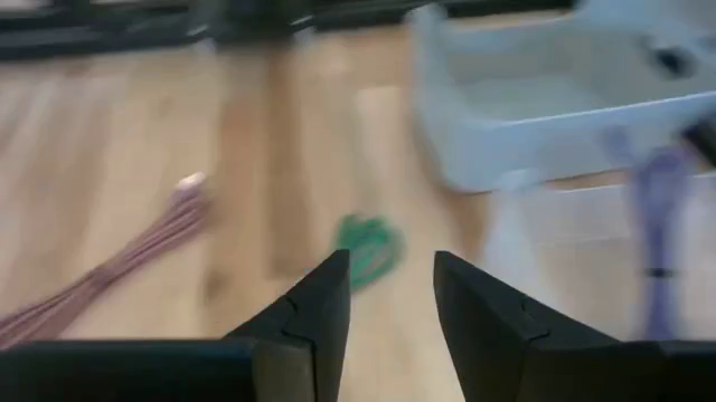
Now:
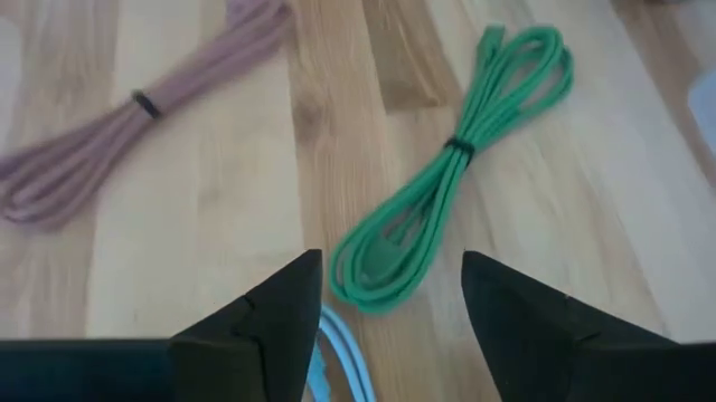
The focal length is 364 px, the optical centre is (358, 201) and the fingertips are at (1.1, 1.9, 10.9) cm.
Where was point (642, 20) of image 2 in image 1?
[451, 208]
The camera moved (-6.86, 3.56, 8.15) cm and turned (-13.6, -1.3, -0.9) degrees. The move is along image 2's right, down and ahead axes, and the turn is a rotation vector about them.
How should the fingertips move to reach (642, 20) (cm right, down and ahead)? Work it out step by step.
In image 1: (451, 208)
Lens distortion: small
With the camera's turn undone = (451, 208) rotated by (13.6, 1.3, 0.9) degrees = (463, 122)
Parallax in x = 463 - 642 = -179 px
Pixels from centre = 463 - 358 = 105 px
Depth = (focal length × move right - pixels from centre × move ahead) / parallax = (364 × (-6.86) - 105 × 8.15) / (-179) = (-2497.04 - 855.75) / (-179) = -3352.79 / (-179) = 18.7 cm
Right of the camera ≈ 14.8 cm
Down from the camera ≈ -9.4 cm
Offset = (right, down, depth) - fingertips = (14.8, -9.4, 18.7) - (1.1, 1.9, 10.9) = (13.7, -11.3, 7.8) cm
Between the fingers? no
